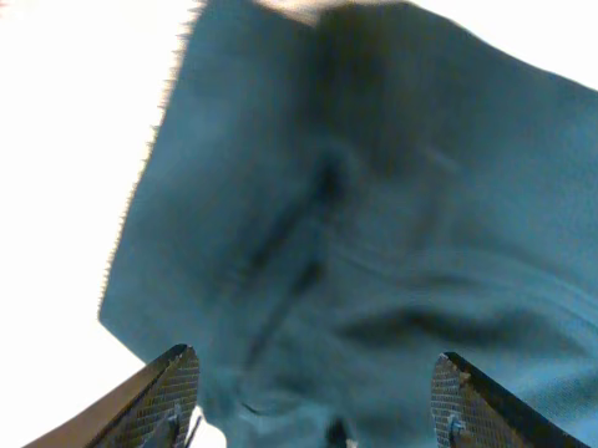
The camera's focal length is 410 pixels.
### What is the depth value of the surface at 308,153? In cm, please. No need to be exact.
16 cm.

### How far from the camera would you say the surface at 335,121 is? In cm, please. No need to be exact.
15 cm.

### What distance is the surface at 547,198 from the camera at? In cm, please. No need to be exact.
14 cm.

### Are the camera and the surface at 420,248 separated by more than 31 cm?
No.

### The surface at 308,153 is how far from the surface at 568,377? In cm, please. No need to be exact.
14 cm.

